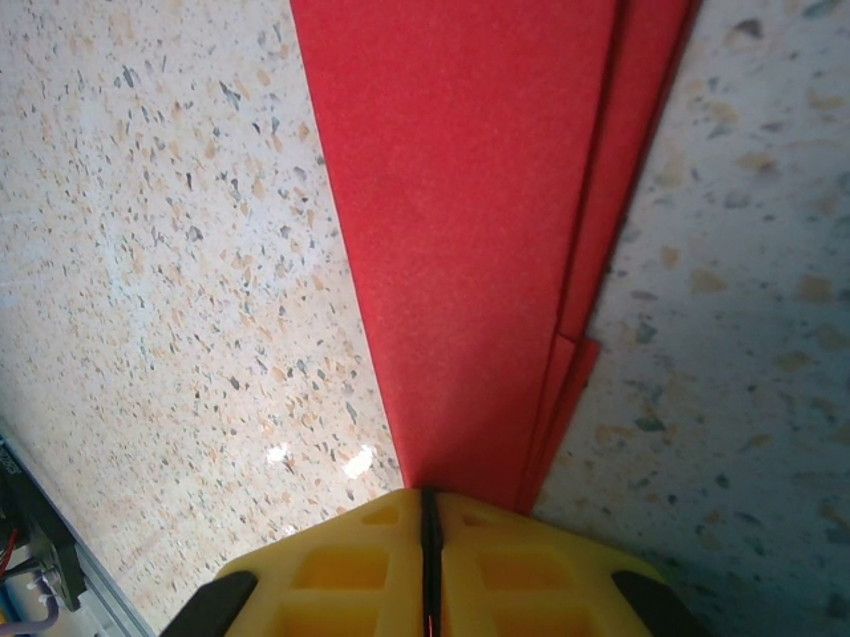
In the camera's picture, would you move the gripper up or down to point at the red paper sheet near (456, 106)? Reply in plain English. To point right at the red paper sheet near (456, 106), the image-frame shift for the gripper is up.
left/right distance from the fingertips to the red paper sheet near (456, 106)
Reply in plain English. Lining my fingers up with the red paper sheet near (456, 106) takes a sideways move of 0.2 centimeters to the right.
